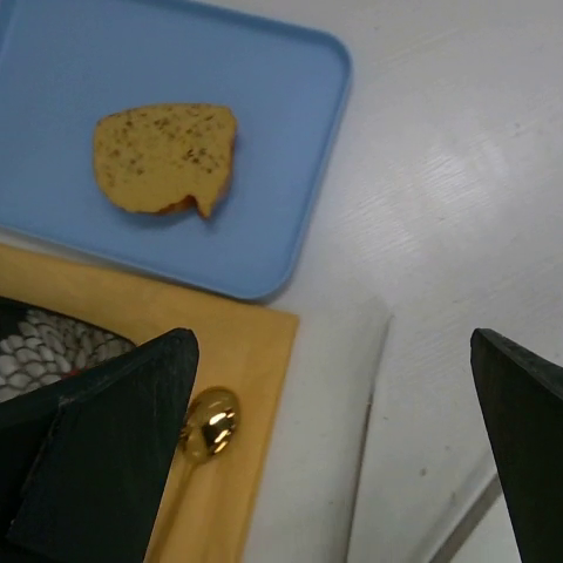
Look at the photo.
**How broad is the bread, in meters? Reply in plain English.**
Edge to edge, the bread spans 0.107 m.

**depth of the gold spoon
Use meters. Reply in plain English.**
Seen from the camera, the gold spoon lies at a depth of 0.341 m.

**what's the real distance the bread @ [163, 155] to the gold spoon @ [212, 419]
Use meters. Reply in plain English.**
Between the bread @ [163, 155] and the gold spoon @ [212, 419], the distance is 0.200 m.

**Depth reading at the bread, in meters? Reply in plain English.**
The image puts the bread at a depth of 0.340 m.

